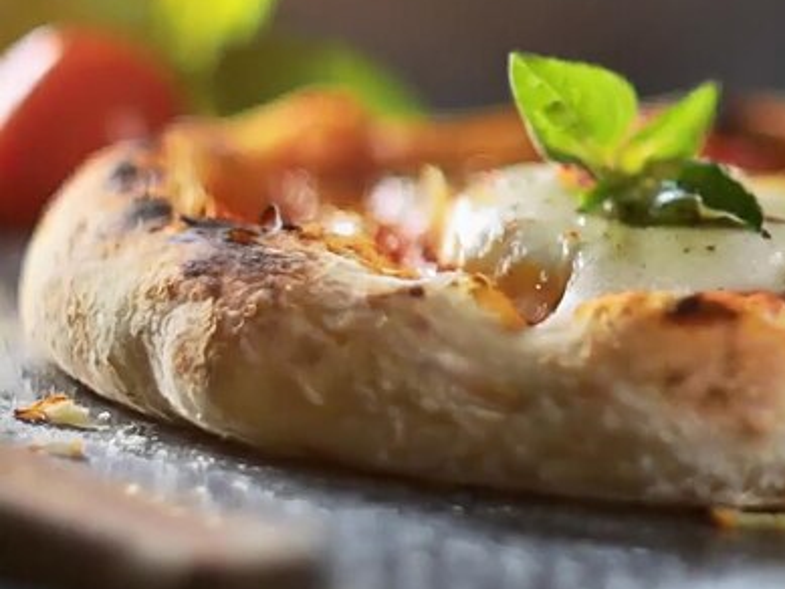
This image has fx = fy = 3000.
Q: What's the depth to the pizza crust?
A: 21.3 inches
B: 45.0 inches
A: A
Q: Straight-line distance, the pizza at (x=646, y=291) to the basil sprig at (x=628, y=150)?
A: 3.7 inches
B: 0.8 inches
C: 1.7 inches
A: C
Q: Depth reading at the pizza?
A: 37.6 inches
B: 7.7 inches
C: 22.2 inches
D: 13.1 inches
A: C
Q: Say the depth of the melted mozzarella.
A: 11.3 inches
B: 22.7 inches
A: B
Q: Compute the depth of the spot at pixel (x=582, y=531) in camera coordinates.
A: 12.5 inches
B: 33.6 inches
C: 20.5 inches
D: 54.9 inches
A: C
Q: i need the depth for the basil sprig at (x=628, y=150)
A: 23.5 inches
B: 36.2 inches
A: A
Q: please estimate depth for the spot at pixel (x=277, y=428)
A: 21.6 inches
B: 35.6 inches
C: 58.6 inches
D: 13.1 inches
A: A
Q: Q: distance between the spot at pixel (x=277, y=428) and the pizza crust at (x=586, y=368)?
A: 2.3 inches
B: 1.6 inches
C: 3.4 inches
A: A
